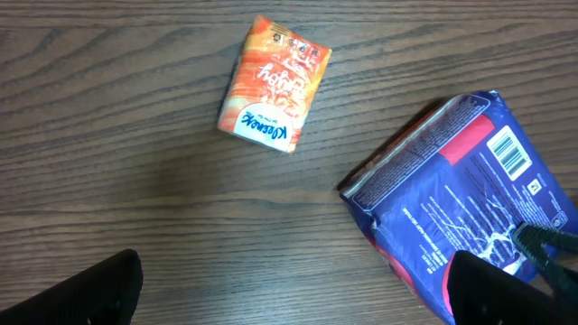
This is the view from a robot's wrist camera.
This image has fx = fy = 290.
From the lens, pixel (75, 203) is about 0.21 meters away.
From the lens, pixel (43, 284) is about 0.21 meters away.
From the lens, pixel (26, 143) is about 0.20 meters away.
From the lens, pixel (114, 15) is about 0.20 meters away.
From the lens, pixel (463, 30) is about 0.23 meters away.
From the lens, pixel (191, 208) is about 0.22 meters away.
